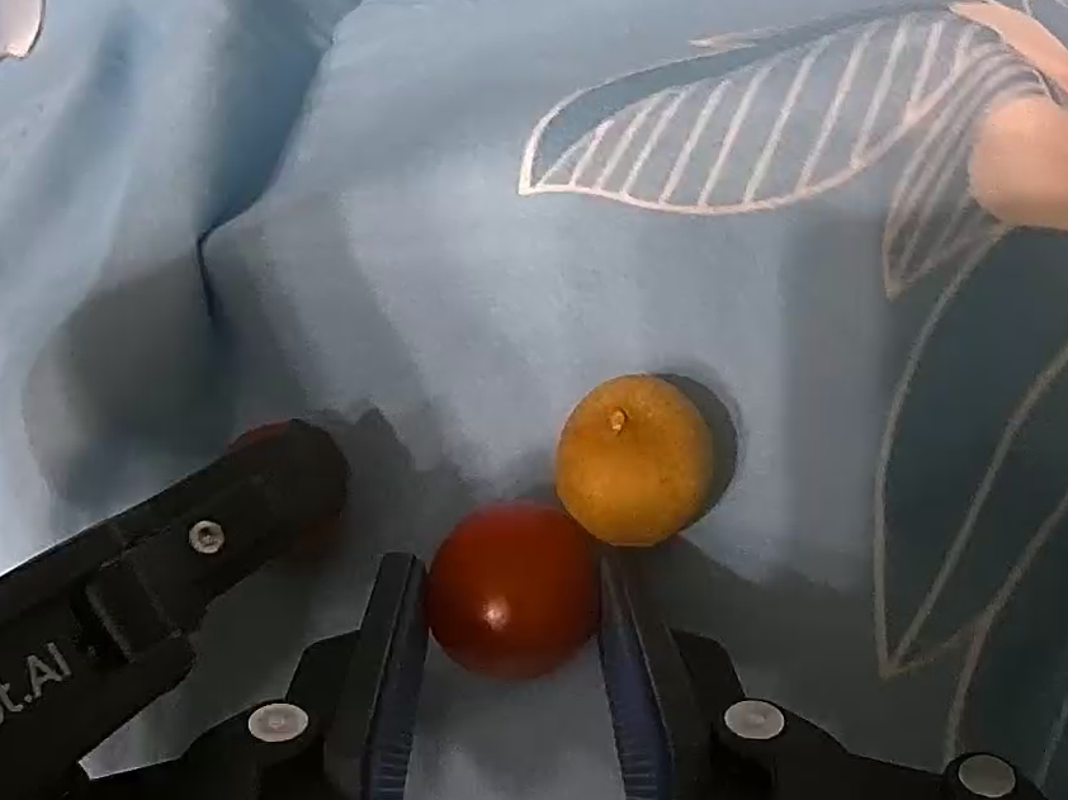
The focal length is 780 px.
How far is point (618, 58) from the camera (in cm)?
17.1
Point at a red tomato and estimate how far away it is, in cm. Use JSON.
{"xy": [513, 592], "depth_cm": 11.4}
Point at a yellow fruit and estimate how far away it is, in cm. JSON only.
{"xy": [633, 459], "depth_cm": 11.7}
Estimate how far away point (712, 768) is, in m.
0.075
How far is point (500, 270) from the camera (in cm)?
14.2
